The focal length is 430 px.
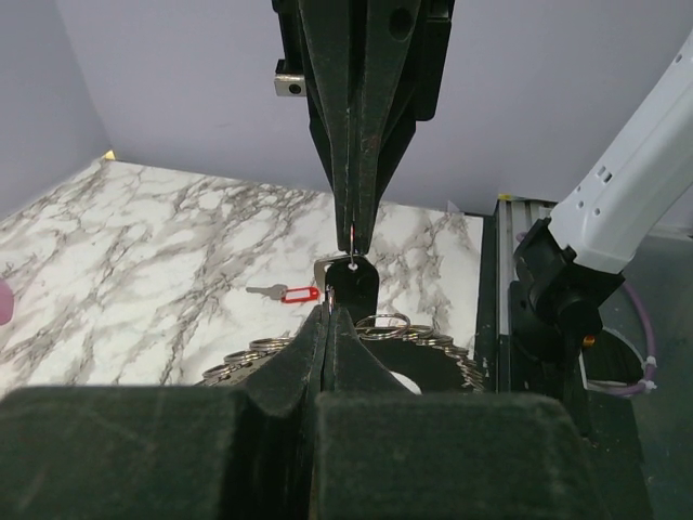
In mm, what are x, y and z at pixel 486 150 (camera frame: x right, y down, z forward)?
(213, -179, 657)

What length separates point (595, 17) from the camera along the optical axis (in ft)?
1.694

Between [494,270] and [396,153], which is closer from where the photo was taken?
[396,153]

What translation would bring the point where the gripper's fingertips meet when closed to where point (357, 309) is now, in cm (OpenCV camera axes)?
(1.0, -0.1, 2.6)

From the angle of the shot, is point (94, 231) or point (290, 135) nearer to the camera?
point (94, 231)

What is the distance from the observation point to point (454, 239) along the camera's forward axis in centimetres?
61.9

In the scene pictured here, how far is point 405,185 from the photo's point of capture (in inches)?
28.76

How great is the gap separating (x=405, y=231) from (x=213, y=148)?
39.8cm

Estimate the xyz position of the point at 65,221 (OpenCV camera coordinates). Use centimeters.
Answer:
(-43.6, -6.7, 64.4)

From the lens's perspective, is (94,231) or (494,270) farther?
(94,231)

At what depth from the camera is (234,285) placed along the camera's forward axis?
542 mm

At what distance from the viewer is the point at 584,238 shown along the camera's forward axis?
1.127 feet

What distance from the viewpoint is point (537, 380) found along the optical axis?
0.434 m

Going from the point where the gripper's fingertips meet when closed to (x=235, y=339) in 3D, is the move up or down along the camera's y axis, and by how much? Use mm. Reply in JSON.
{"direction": "down", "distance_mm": 65}

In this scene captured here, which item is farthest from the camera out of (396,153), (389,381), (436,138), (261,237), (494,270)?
(436,138)

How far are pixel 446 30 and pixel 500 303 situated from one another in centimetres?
41.1

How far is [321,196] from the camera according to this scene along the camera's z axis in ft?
2.315

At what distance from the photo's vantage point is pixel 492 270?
1.878ft

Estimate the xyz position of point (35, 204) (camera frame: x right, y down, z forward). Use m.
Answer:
(-0.510, -0.099, 0.680)

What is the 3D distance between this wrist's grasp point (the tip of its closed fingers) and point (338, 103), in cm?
7.7

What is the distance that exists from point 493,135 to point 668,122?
1.202 ft

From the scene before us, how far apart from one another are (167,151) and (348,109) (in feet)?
2.495

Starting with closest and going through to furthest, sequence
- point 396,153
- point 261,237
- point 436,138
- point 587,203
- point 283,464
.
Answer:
point 283,464
point 396,153
point 587,203
point 261,237
point 436,138

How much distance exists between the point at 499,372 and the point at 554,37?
1.408ft

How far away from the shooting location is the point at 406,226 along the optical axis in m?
0.643

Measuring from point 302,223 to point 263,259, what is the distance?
0.315 ft

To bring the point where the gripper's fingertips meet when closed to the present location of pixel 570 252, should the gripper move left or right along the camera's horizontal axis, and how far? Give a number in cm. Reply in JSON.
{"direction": "right", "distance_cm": 19.0}
